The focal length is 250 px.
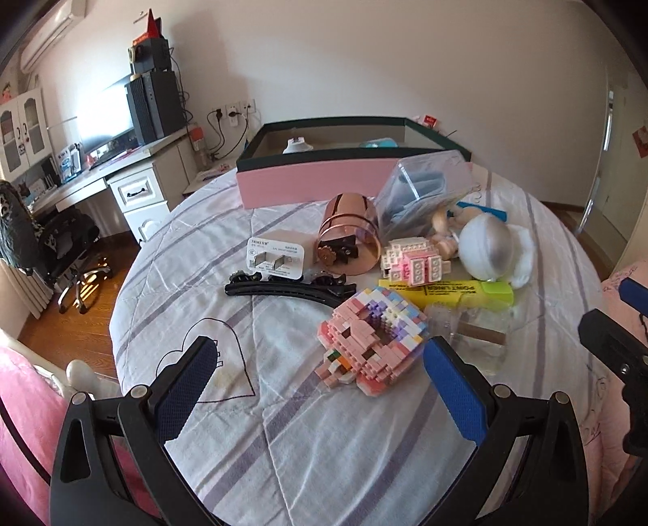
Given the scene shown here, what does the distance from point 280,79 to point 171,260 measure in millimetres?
1329

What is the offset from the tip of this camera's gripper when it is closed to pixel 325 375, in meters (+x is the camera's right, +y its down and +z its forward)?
(0.004, 0.022, -0.010)

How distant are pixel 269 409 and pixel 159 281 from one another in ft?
0.501

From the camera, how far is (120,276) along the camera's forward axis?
1316 millimetres

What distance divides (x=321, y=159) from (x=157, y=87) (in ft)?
3.904

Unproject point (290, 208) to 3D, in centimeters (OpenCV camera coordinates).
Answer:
(-3.1, -6.4, 26.7)

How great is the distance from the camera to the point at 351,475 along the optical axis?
0.083 meters

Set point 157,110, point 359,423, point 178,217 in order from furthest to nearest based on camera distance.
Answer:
point 157,110, point 178,217, point 359,423

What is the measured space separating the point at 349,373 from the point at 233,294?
100mm

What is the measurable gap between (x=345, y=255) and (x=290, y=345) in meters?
0.078

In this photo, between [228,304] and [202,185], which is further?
[202,185]

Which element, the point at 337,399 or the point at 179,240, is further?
the point at 179,240

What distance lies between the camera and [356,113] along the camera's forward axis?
1227mm

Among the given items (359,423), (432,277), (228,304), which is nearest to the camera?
(359,423)

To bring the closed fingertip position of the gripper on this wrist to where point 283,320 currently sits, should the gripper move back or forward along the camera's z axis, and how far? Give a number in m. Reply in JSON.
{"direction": "forward", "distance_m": 0.024}

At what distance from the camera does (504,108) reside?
3.666 feet

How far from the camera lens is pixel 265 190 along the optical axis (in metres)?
0.264

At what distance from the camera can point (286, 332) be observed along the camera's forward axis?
5.83 inches

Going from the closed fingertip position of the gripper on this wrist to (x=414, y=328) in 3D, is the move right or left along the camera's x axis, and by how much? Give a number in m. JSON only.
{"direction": "right", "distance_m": 0.049}

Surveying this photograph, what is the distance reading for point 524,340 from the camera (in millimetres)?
119

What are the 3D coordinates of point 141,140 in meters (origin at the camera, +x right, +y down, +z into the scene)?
(-0.882, -0.627, 0.890)

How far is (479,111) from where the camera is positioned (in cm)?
116.4

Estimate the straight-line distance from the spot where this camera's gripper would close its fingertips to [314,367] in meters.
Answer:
0.021

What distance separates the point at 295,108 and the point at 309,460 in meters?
1.475

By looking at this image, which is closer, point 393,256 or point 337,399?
point 337,399

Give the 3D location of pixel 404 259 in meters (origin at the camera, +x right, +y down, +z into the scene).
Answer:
(0.056, -0.004, 0.155)

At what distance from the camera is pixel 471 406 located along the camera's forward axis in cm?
6.1
